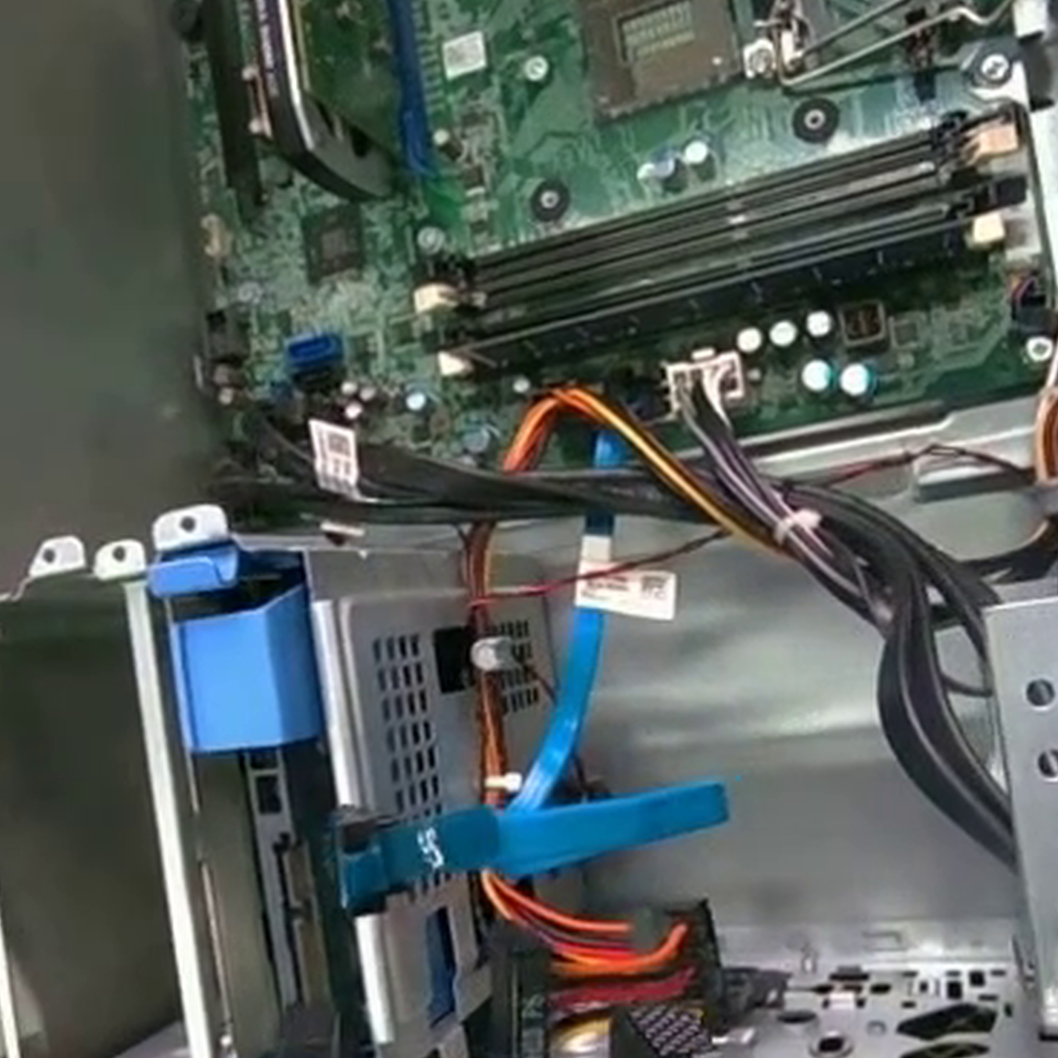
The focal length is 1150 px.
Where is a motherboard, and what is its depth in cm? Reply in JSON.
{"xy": [531, 148], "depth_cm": 34.0}
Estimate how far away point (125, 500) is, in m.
0.323
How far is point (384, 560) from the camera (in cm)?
25.9
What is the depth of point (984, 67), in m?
0.285
